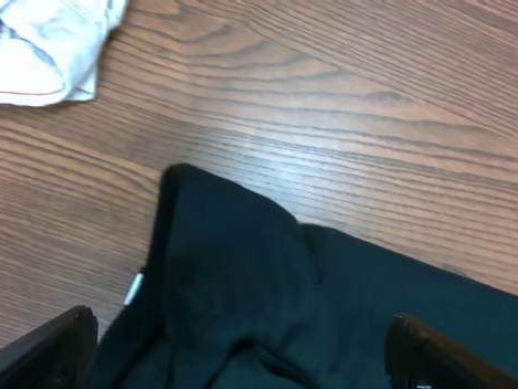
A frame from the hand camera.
What is the depth gap between the gripper fingertips and the dark fabric at pixel 256,319, along the approach direction only? Report lengths in millimeters. Number only.
=> 137
Relative to where the hand is now, is the garment at pixel 6,51 left or right?
=> left
To line the tool tip up with the garment at pixel 6,51, do you move up or down in the image?
=> up
